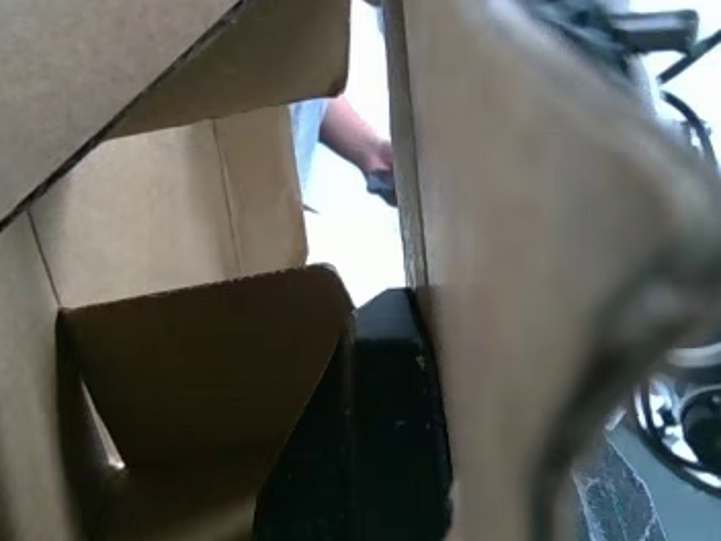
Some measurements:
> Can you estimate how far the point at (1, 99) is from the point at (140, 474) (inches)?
3.6 inches
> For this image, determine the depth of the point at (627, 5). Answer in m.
0.273 meters
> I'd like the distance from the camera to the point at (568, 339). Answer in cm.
5.2 centimeters
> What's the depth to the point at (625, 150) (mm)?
53 millimeters
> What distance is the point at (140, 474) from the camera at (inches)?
5.1 inches
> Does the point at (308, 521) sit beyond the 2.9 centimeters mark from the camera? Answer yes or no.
yes
